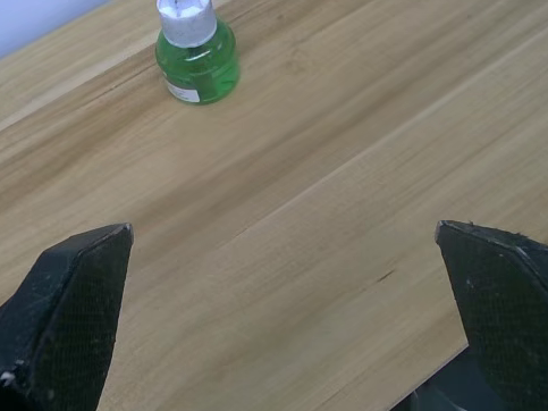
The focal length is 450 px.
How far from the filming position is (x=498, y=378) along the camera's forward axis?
0.261 ft

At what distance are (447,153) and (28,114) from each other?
0.24 m

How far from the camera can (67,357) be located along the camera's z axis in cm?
6.4

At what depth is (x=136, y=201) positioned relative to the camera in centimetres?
23.0

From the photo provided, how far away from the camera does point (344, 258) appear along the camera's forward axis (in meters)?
0.22

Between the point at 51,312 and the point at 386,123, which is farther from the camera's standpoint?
the point at 386,123

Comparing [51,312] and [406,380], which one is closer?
[51,312]

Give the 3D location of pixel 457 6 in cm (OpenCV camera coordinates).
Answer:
(11.0, -12.0, 27.2)

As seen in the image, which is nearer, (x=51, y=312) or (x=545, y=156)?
(x=51, y=312)

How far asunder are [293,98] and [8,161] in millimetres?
163

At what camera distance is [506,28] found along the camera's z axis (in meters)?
0.26

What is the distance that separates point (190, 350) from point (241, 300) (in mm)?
32

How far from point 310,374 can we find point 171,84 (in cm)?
16.5

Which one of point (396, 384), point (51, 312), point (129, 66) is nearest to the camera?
point (51, 312)

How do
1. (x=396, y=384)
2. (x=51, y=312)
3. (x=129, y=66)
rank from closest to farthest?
(x=51, y=312), (x=396, y=384), (x=129, y=66)

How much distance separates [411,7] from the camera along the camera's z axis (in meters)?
0.27

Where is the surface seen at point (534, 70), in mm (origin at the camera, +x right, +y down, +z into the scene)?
(143, -74, 252)

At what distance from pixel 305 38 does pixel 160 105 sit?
95mm

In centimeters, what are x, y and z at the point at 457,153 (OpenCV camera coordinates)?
(9.4, -2.7, 23.4)

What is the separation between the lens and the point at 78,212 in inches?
8.97

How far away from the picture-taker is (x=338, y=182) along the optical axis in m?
0.23

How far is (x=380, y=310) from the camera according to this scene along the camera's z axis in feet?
0.68

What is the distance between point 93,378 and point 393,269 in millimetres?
164
